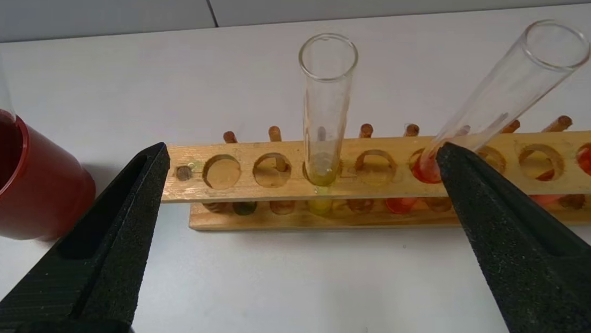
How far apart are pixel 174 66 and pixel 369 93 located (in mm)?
200

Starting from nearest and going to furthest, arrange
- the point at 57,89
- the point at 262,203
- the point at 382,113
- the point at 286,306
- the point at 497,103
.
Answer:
the point at 497,103, the point at 286,306, the point at 262,203, the point at 382,113, the point at 57,89

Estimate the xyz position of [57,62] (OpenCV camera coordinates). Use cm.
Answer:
(-26.4, -11.6, 36.6)

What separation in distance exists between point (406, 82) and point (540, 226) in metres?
0.27

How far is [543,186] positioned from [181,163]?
0.21 m

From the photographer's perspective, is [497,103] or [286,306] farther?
[286,306]

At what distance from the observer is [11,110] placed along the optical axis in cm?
21.7

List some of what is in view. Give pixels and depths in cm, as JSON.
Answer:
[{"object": "orange-red tube", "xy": [494, 96], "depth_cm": 13.6}]

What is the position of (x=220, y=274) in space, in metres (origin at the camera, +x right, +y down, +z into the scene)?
(-0.060, 0.085, 0.270)

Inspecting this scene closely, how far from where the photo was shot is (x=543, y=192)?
19.9cm

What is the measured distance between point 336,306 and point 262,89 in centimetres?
20.5

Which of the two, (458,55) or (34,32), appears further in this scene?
(34,32)

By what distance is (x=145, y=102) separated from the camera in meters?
0.34

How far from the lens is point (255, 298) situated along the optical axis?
26.2 cm

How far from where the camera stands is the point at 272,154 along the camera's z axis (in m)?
0.21

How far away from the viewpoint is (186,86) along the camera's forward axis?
0.34 metres

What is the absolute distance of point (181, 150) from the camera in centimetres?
21.4

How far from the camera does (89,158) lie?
317 millimetres
